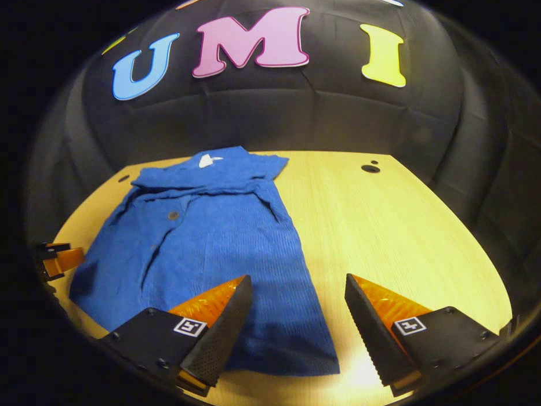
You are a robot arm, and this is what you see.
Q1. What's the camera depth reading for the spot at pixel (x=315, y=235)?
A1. 258 millimeters.

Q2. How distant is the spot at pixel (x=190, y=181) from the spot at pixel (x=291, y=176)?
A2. The distance is about 234 millimeters.

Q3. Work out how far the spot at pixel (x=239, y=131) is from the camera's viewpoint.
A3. I'd say 574 millimeters.

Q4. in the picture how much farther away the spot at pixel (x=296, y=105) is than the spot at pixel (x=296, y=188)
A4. The spot at pixel (x=296, y=105) is 108 millimeters farther back.

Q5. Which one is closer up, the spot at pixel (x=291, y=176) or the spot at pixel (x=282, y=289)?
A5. Looks like the spot at pixel (x=282, y=289).

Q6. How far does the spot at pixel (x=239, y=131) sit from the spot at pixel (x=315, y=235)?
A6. 480 millimeters or so.

